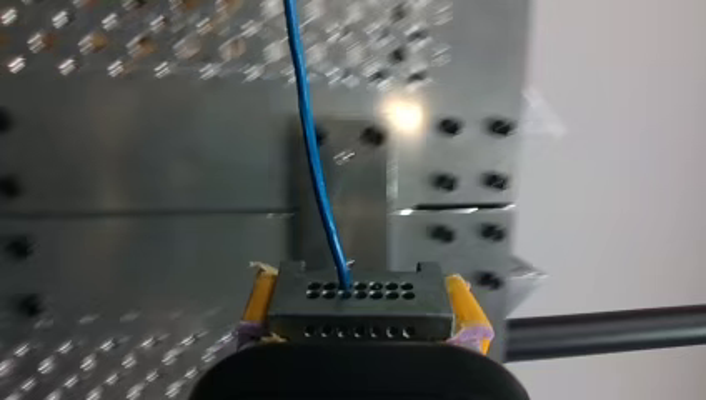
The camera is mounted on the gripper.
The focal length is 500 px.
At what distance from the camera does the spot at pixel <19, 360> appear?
Approx. 251 mm
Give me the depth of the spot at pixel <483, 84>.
Approx. 263 mm
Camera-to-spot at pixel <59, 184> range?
Approx. 234 mm
